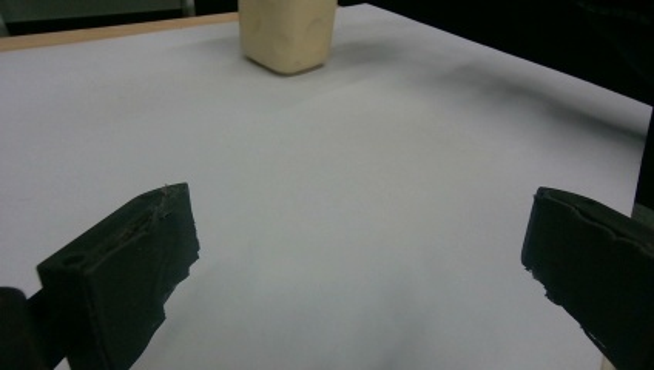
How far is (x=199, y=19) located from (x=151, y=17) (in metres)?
1.409

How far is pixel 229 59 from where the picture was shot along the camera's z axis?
0.373 meters

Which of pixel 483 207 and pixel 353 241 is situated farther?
pixel 483 207

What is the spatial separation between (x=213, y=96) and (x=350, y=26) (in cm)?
31.3

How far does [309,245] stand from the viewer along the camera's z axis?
0.638 feet

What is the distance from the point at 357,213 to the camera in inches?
8.68

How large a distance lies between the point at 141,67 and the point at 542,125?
423 millimetres

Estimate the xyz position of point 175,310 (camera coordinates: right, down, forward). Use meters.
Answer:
(-0.071, 0.058, 0.155)

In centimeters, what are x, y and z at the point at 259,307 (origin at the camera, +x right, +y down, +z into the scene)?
(-3.3, 5.9, 16.2)

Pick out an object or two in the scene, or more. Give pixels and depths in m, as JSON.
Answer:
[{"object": "cup", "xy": [289, 34], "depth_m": 0.326}]

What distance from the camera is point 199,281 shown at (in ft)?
0.550

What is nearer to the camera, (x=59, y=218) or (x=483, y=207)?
(x=59, y=218)

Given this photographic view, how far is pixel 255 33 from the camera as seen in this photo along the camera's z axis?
34.4 cm

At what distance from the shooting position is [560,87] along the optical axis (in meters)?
0.458

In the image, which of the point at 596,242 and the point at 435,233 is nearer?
the point at 596,242

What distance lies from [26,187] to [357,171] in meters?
0.208

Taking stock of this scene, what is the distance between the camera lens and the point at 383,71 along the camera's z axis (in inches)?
16.17

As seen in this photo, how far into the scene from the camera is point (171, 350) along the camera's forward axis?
14.2cm
